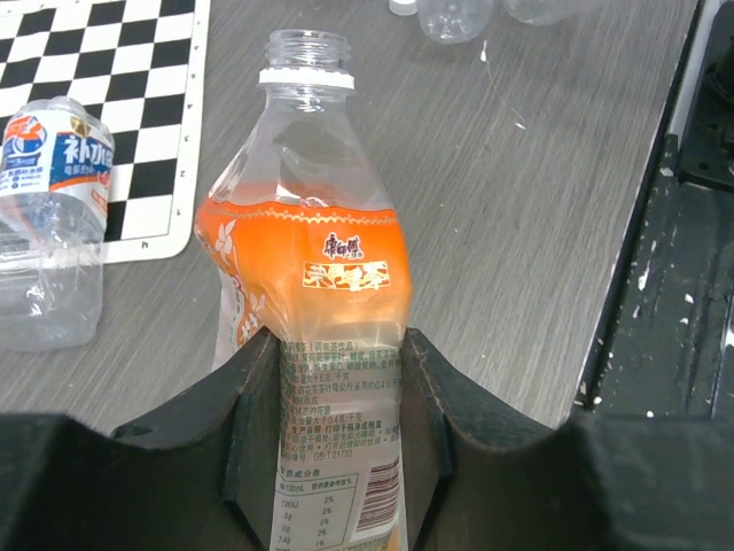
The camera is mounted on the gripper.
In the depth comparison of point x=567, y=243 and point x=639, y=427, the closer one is point x=639, y=427.
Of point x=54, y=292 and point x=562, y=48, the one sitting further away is point x=562, y=48.
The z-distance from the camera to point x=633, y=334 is 31.5 cm.
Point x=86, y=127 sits 35.0 cm from the camera.
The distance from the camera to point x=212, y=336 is 32.9 cm.
